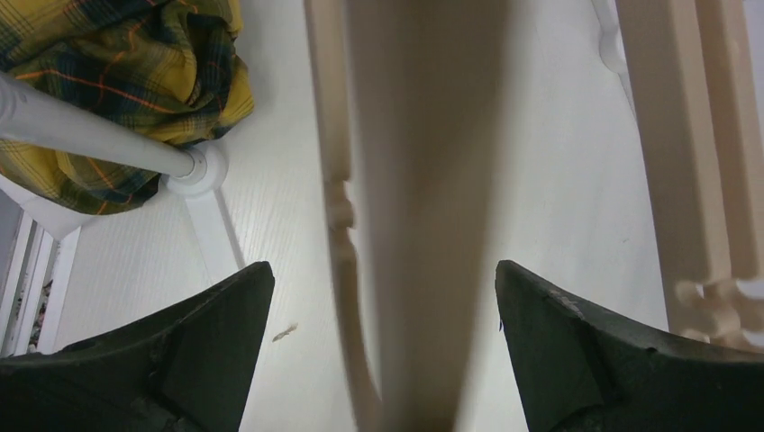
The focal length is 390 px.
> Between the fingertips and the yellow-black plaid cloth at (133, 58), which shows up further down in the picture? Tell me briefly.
The fingertips are further down in the picture.
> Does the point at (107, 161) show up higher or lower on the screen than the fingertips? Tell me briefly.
The point at (107, 161) is higher in the image.
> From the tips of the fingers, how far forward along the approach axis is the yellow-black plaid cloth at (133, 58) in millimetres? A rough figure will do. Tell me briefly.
Close to 182 mm.
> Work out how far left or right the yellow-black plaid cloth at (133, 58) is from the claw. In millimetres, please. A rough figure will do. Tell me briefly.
Roughly 178 mm to the left.
